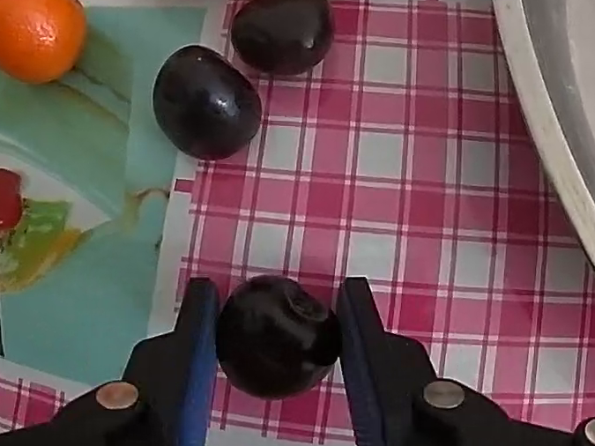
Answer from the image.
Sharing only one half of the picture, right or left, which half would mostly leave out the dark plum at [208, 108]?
right
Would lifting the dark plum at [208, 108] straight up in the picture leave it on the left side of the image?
yes
